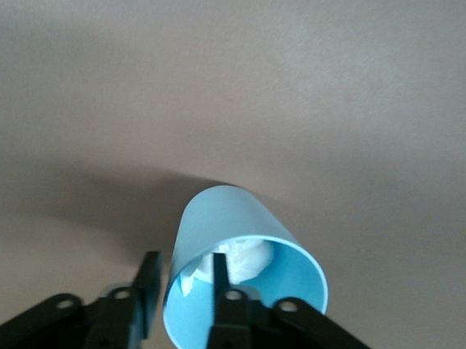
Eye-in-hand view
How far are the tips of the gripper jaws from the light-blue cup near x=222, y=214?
About 41 millimetres.
